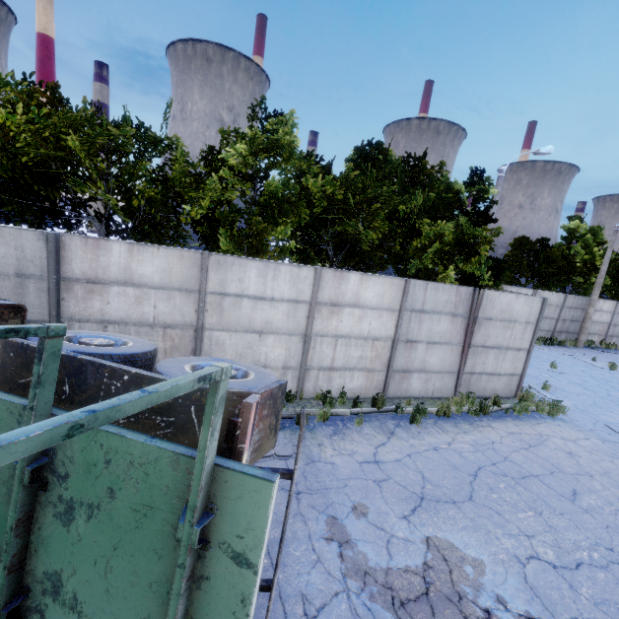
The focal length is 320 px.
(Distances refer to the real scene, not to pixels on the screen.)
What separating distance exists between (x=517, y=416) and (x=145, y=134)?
14.3 meters

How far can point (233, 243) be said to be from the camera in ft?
26.1

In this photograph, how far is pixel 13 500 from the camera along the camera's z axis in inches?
93.2

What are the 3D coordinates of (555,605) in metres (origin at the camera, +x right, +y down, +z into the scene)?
(3.31, 3.99, 4.20)

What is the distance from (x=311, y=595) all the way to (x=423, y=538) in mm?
2059

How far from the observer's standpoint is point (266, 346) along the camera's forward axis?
8.24 metres

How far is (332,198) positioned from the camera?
11490mm

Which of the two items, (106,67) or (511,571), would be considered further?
(106,67)

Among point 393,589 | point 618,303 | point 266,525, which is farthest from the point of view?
point 618,303

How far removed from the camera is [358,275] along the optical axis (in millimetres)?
8561

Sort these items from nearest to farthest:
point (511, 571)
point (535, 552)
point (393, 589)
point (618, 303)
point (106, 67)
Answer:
point (393, 589) < point (511, 571) < point (535, 552) < point (618, 303) < point (106, 67)

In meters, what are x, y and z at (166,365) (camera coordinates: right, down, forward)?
(-1.44, 0.56, 3.17)

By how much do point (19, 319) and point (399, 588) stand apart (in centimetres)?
588

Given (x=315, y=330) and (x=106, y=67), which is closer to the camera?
(x=315, y=330)

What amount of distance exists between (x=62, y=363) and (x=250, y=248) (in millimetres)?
5415

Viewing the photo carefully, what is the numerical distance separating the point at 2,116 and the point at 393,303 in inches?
394

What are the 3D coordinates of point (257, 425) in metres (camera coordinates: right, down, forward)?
(-0.46, 1.02, 2.78)

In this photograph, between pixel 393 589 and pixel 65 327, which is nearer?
pixel 65 327

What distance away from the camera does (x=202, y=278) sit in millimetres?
7395

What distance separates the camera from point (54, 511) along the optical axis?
8.06 feet

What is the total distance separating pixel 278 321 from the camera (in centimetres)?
816

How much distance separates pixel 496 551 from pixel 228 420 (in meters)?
5.14

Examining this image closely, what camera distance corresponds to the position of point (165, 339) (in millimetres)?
7509
